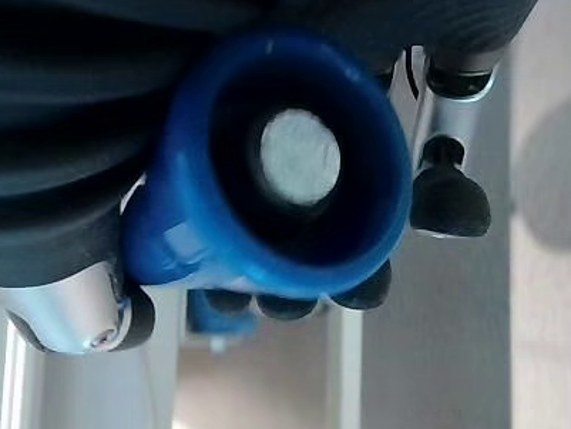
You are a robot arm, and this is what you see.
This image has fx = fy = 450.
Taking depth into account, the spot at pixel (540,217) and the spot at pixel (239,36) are 55.5 cm apart.
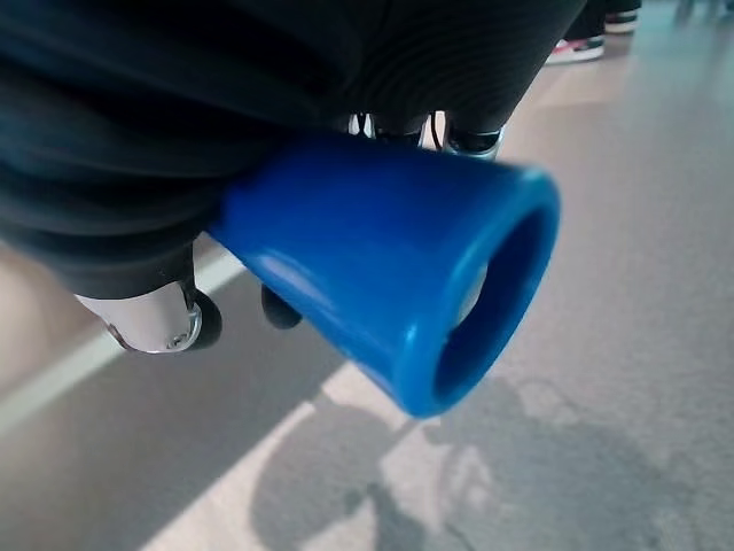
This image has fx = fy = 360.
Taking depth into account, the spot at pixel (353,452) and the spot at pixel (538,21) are 42.0 cm apart.
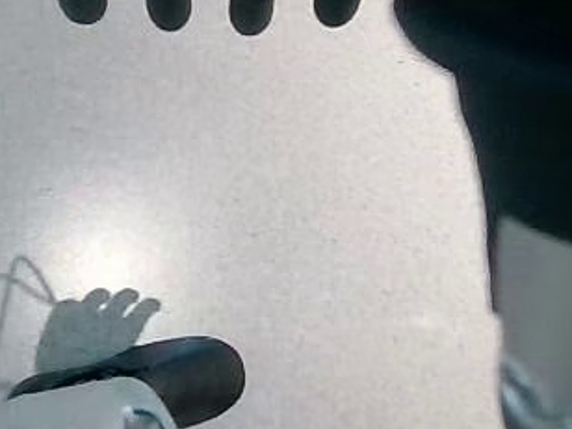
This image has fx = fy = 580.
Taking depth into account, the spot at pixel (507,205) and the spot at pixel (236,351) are 45.6 cm apart.
